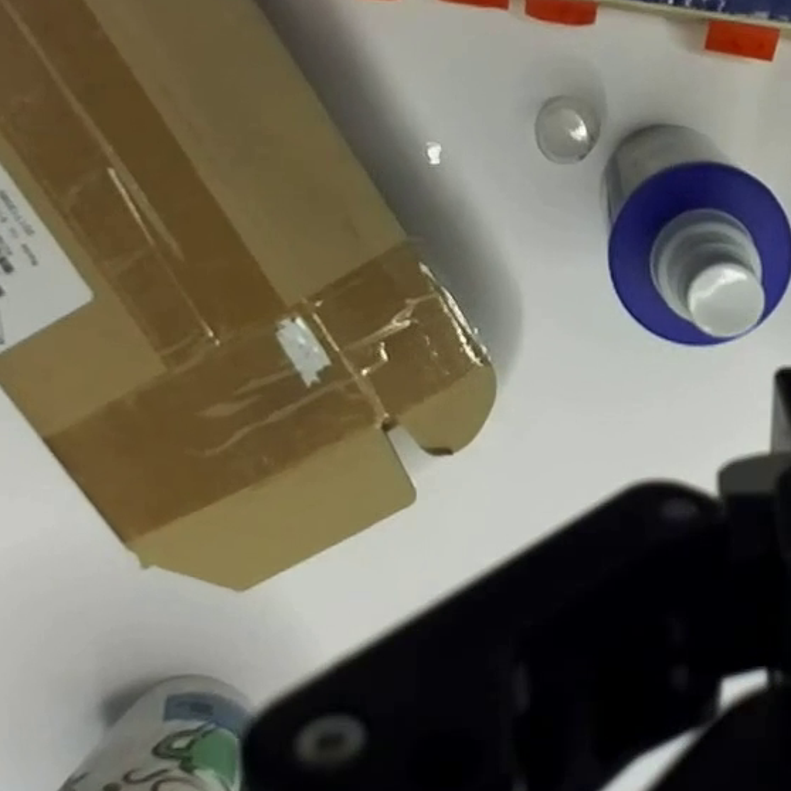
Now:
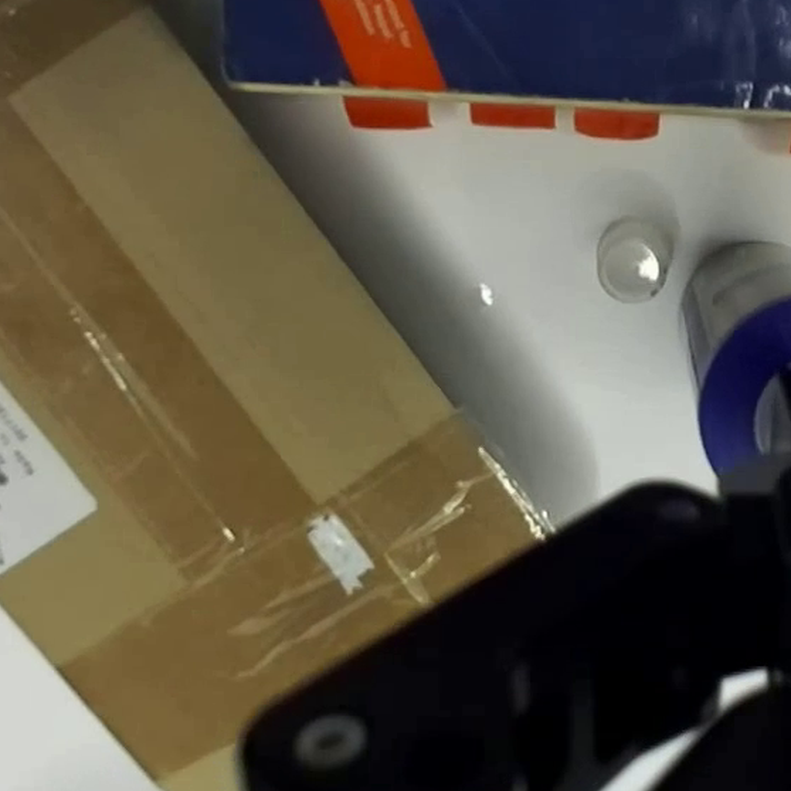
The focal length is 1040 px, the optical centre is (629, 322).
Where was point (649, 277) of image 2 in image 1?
[580, 141]
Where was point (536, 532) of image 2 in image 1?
[469, 352]
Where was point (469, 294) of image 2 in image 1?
[423, 149]
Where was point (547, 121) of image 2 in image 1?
[502, 2]
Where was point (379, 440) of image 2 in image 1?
[343, 257]
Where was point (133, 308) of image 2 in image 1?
[139, 126]
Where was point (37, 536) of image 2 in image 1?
[36, 321]
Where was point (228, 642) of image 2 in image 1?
[200, 423]
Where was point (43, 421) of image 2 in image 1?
[50, 219]
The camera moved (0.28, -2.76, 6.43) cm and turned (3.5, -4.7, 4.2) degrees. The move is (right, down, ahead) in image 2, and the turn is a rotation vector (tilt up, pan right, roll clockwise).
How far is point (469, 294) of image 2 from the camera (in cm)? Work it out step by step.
Match in image 1: (423, 149)
Lens distortion: small
With the camera's turn undone = (423, 149) rotated by (-3.5, 4.7, -4.2) degrees = (502, 228)
Disparity in y = 228 - 294 = -66 px
Pixels from centre = 228 - 322 = -94 px
Depth = (focal length * move down - pixels from centre * move ahead) / disparity = (1040 * (-2.76) - (-94) * 6.43) / (-66) = (-2870.4 - (-604.42)) / (-66) = -2265.98 / (-66) = 34.3 cm
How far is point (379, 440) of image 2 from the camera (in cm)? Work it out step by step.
Match in image 1: (343, 257)
Lens distortion: small
With the camera's turn undone = (343, 257) rotated by (-3.5, 4.7, -4.2) degrees = (432, 339)
Disparity in y = 339 - 440 = -101 px
Pixels from centre = 339 - 322 = 17 px
Depth = (focal length * move down - pixels from centre * move ahead) / disparity = (1040 * (-2.76) - 17 * 6.43) / (-101) = (-2870.4 - 109.31) / (-101) = -2979.71 / (-101) = 29.5 cm
